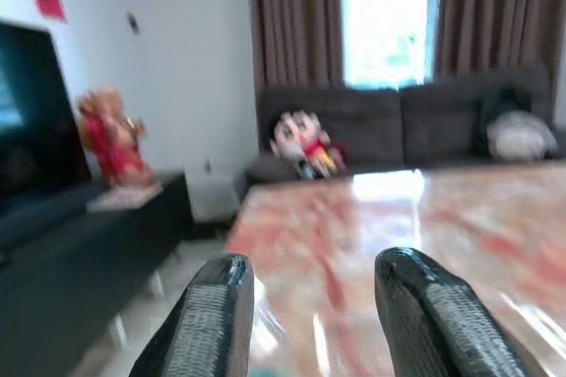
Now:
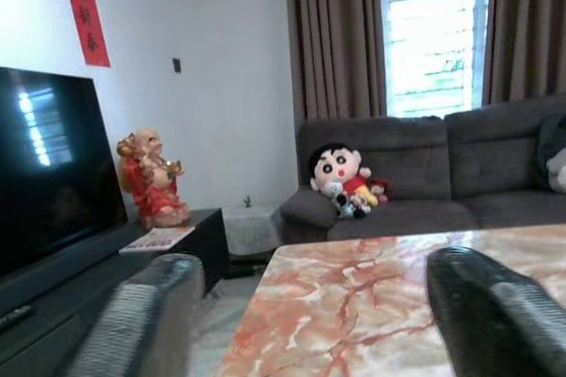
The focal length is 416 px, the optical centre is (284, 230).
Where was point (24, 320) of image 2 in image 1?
out of view
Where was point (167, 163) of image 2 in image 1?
[130, 124]
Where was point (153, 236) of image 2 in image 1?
[119, 195]
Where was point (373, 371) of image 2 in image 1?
[346, 268]
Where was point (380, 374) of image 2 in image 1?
[351, 269]
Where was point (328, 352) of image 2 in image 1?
[308, 259]
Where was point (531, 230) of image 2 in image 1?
[471, 175]
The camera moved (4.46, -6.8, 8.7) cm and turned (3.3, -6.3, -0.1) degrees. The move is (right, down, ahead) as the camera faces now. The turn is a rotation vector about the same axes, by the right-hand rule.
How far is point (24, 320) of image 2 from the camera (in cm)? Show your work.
Match in image 1: out of view, so can't triangulate
Depth ≈ 103.7 cm
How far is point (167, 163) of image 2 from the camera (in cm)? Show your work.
Match in image 1: (130, 124)
Lens distortion: small
With the camera's turn undone = (130, 124) rotated by (-3.3, 6.3, 0.1) degrees = (182, 152)
Shift in x = 182 − 167 = 15 px
Pixels from centre = 182 − 284 = -102 px
Depth = (focal length × move right − pixels from centre × move ahead) ÷ shift = (416 × 4.46 − (-102) × 8.7) ÷ 15 = (1855.36 − (-887.4)) ÷ 15 = 2742.76 ÷ 15 = 182.9 cm
